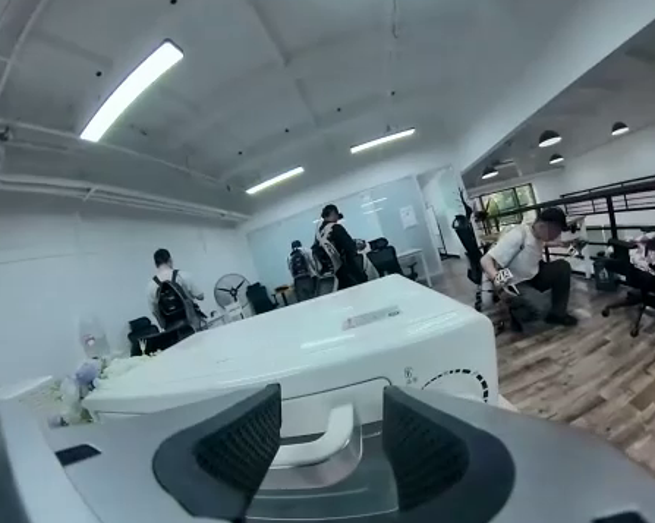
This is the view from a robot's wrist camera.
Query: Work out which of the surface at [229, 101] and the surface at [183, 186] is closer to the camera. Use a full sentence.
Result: Between the surface at [229, 101] and the surface at [183, 186], the one closer to the camera is the surface at [229, 101].
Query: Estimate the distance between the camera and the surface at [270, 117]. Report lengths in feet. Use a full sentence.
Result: The distance from the camera to the surface at [270, 117] is 12.7 feet.
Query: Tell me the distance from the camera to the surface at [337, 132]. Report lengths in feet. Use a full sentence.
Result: The camera is separated from the surface at [337, 132] by 16.2 feet.
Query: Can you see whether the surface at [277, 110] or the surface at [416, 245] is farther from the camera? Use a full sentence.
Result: Between the surface at [277, 110] and the surface at [416, 245], the object deeper in the scene is the surface at [416, 245].
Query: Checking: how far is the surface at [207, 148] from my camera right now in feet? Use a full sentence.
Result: As far as I can tell, the surface at [207, 148] is 13.1 feet from the camera.
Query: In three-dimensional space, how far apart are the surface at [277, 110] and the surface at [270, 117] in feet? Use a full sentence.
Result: The direct distance between the surface at [277, 110] and the surface at [270, 117] works out to 0.7 feet.
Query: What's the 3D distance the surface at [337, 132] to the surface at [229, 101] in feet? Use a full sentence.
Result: A string stretched from the surface at [337, 132] to the surface at [229, 101] would measure 8.6 feet.
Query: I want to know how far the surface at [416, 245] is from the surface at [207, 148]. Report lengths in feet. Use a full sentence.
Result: The straight-line distance between the surface at [416, 245] and the surface at [207, 148] is 16.6 feet.
